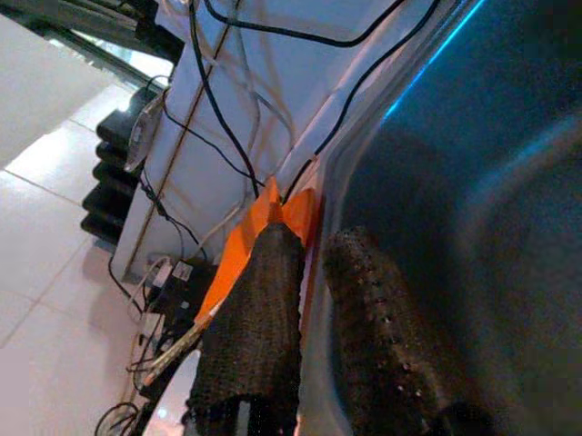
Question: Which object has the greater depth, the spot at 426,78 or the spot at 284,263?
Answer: spot at 426,78

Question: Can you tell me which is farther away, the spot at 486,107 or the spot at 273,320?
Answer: spot at 486,107

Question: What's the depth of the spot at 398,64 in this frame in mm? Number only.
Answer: 395

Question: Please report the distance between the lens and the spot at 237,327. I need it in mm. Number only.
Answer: 63

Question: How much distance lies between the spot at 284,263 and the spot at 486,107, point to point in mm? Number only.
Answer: 346

